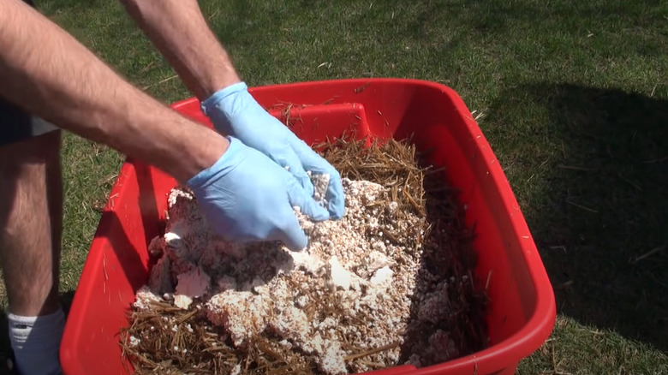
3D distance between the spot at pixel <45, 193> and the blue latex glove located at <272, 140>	265mm
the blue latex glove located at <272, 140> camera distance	1123mm
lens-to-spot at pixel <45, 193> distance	1124mm
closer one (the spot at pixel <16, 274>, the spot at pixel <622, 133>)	The spot at pixel <16, 274>
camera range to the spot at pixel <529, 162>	1450mm
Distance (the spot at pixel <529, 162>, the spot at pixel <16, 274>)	742mm
